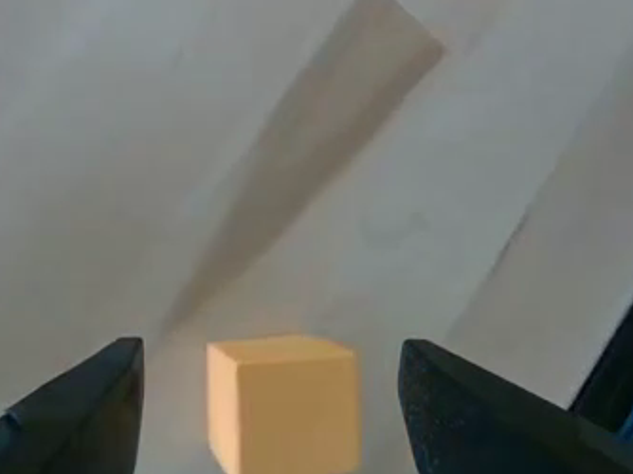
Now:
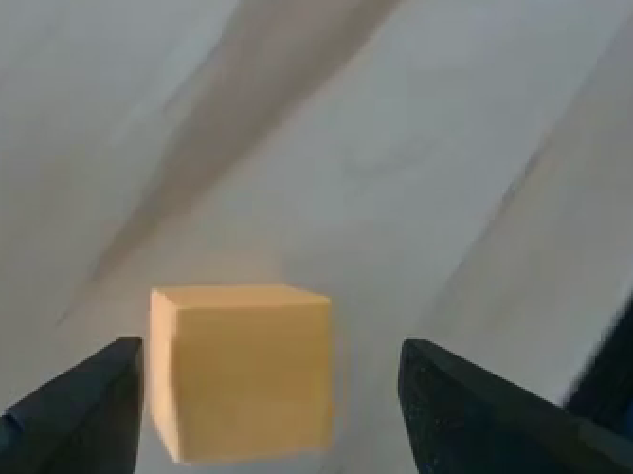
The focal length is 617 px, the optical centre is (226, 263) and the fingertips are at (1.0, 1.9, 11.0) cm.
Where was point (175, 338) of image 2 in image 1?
[237, 390]
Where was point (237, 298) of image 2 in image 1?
[281, 352]
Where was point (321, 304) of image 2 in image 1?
[347, 356]
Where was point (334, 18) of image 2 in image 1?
[352, 113]
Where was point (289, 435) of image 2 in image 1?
[322, 461]
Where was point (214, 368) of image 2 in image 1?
[264, 409]
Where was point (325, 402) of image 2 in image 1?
[352, 436]
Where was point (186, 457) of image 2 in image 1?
out of view
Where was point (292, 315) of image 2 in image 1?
[325, 366]
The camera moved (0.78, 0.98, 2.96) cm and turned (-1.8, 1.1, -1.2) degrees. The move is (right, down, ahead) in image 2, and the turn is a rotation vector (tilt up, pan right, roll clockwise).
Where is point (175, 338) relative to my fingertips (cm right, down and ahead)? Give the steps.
Match in image 1: (237, 390)
Lens distortion: small
With the camera's turn undone = (237, 390) rotated by (1.8, -1.1, 1.2) degrees = (223, 370)
Disparity in x = 223 - 175 = 48 px
Pixels from centre = 223 - 226 = -3 px
Depth = (focal length · move right - pixels from centre · move ahead) / disparity = (617 · 0.78 - (-3) · 2.96) / 48 = (481.26 - (-8.88)) / 48 = 490.14 / 48 = 10.2 cm
Right of the camera = (x - centre x) · depth / focal length = (175 - 226) · 10.2 / 617 = -0.8 cm
Down from the camera = (y - centre y) · depth / focal length = (338 - 263) · 10.2 / 617 = 1.2 cm
Offset = (right, down, depth) - fingertips = (-0.8, 1.2, 10.2) - (1.0, 1.9, 11.0) = (-1.8, -0.7, -0.8) cm
Between the fingers? yes
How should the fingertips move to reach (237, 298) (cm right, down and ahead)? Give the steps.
Match in image 1: (281, 352)
Lens distortion: small
With the camera's turn undone = (281, 352) rotated by (1.8, -1.1, 1.2) degrees = (267, 333)
Disparity in y = 333 - 298 = 35 px
Pixels from centre = 333 - 263 = 70 px
Depth = (focal length · move down - pixels from centre · move ahead) / disparity = (617 · 0.98 - 70 · 2.96) / 35 = (604.66 - 207.2) / 35 = 397.46 / 35 = 11.4 cm
Right of the camera = (x - centre x) · depth / focal length = (237 - 226) · 11.4 / 617 = 0.2 cm
Down from the camera = (y - centre y) · depth / focal length = (298 - 263) · 11.4 / 617 = 0.6 cm
Offset = (right, down, depth) - fingertips = (0.2, 0.6, 11.4) - (1.0, 1.9, 11.0) = (-0.8, -1.3, 0.4) cm
Between the fingers? maybe
